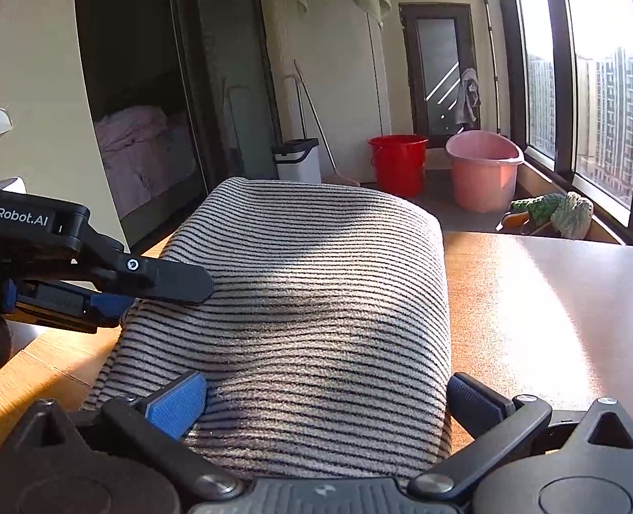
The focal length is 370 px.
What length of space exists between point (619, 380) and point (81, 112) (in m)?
0.97

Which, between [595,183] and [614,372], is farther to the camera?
[595,183]

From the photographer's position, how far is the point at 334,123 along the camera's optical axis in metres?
2.16

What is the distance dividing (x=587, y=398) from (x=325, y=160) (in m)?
2.16

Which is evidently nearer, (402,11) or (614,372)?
(614,372)

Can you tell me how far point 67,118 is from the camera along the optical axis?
636mm

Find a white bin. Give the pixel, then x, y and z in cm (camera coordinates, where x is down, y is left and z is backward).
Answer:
(298, 159), at (-49.5, 9.3, -182.8)

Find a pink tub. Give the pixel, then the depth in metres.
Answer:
(485, 175), 1.661 metres

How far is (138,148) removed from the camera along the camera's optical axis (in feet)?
5.78

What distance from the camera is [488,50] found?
185.0 cm

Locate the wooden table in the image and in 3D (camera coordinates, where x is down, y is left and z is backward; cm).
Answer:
(593,324), at (4.2, -18.7, -19.4)

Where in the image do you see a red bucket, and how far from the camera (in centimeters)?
[397,163], 199.1 centimeters

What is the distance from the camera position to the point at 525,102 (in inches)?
73.73

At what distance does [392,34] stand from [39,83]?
6.645ft

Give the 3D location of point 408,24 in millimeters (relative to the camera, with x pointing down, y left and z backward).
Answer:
(-1461, -555, -1907)

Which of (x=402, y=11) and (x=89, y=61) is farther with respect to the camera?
(x=402, y=11)

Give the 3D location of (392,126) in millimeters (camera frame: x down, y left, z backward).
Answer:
(-840, -478, -2227)

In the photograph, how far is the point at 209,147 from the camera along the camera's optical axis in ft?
4.94

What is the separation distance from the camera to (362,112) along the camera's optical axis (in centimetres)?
215.1

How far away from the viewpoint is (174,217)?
2142 mm

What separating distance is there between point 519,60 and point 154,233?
7.949ft

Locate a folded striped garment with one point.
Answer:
(320, 299)
